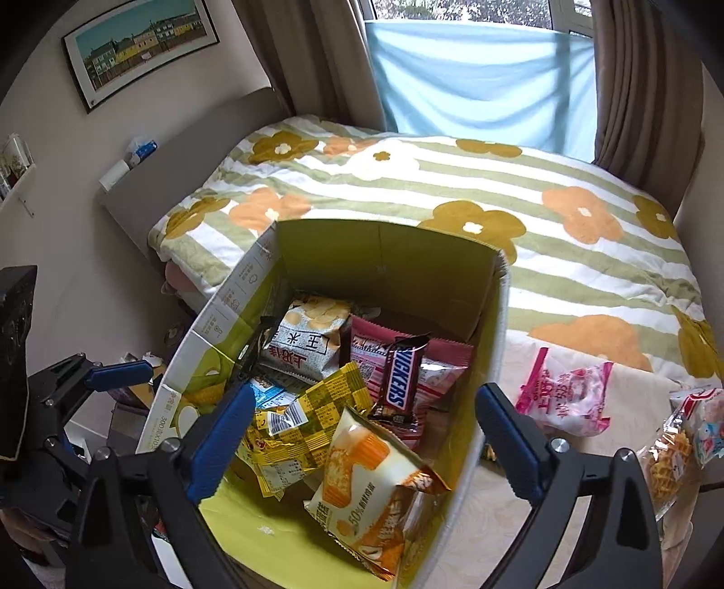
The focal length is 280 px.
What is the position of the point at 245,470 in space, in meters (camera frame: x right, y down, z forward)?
(-0.135, 0.185, 0.261)

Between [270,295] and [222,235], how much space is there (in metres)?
0.542

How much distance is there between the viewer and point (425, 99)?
108.8 cm

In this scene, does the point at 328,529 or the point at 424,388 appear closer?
the point at 328,529

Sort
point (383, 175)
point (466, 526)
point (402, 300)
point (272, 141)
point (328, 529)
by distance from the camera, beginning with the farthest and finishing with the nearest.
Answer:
point (272, 141)
point (383, 175)
point (402, 300)
point (466, 526)
point (328, 529)

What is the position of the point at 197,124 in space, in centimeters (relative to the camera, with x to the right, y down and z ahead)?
(-75.4, -84.2, 88.7)

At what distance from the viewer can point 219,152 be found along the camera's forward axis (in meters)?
1.017

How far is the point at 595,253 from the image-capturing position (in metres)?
0.539

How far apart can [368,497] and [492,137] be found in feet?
4.937

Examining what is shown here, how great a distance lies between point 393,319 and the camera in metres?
0.343

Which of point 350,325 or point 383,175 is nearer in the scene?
point 350,325

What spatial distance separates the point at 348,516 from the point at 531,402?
20.9 cm

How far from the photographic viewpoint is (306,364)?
0.834 feet

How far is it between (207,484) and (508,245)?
0.719m

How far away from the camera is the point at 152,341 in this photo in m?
1.031

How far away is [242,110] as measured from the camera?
40.87 inches

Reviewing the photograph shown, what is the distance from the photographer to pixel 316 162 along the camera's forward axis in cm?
100.6

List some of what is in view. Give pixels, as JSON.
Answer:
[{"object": "box", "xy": [491, 317]}]
